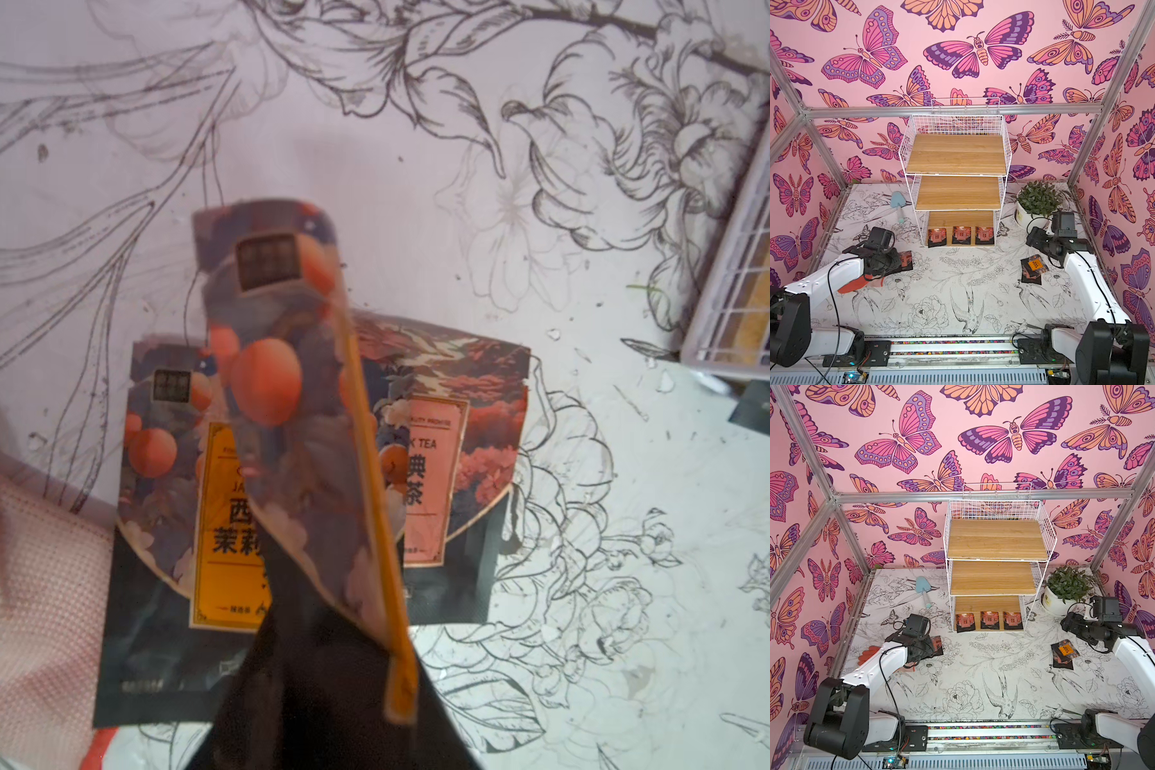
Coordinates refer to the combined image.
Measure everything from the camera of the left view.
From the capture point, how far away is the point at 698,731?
18.6 centimetres

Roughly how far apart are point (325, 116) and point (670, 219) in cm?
12.0

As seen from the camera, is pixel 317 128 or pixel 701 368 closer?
pixel 317 128

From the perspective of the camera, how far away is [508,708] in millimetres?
160

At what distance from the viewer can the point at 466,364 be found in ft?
0.46

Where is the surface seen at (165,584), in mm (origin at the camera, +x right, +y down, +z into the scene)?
(-54, 46, 101)

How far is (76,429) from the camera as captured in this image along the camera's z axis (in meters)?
0.11

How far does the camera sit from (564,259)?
147mm

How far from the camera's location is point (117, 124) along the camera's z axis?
0.10m

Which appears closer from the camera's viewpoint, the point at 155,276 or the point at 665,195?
the point at 155,276

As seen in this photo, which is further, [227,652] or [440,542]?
[440,542]

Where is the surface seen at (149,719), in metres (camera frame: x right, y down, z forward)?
(-0.059, 0.078, 0.103)

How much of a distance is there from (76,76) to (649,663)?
25.8 cm

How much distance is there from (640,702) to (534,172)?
0.18 m

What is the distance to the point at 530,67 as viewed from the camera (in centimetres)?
13.7

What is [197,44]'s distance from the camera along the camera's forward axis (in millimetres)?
109

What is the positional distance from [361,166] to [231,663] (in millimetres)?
131
